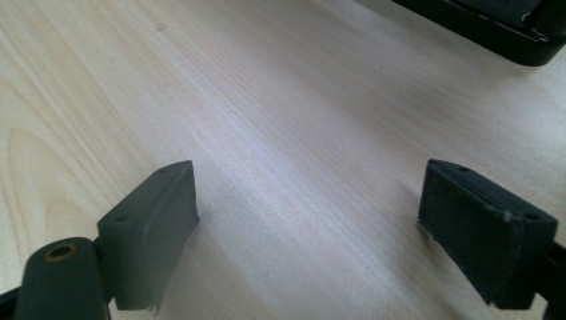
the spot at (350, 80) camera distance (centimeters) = 13.4
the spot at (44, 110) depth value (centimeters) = 12.8
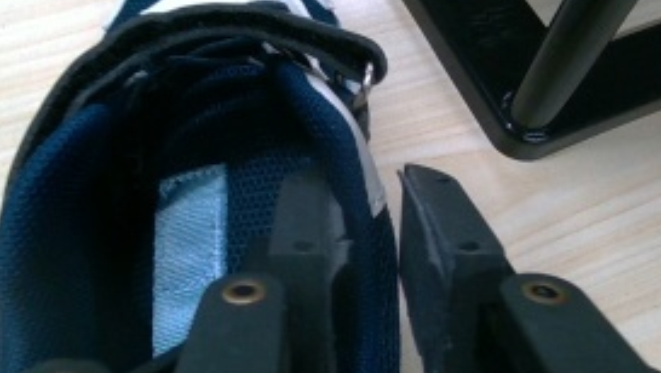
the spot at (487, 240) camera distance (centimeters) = 8.1
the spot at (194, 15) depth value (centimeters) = 10.6
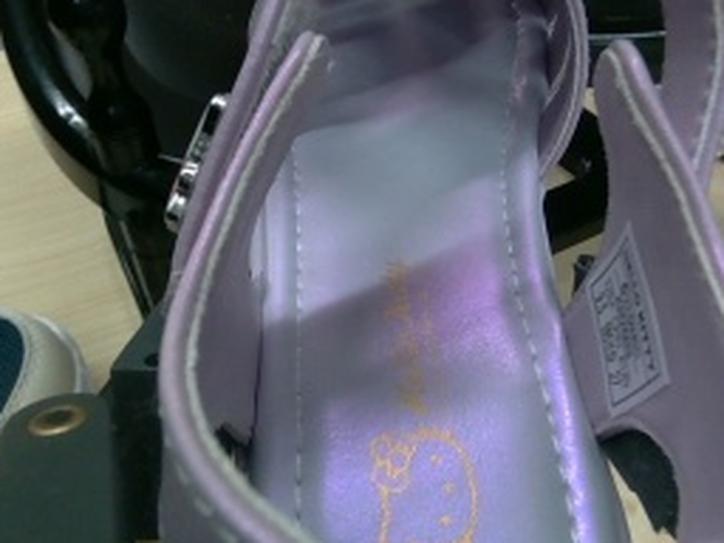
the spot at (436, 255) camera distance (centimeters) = 9.4
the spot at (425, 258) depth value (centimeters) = 9.4
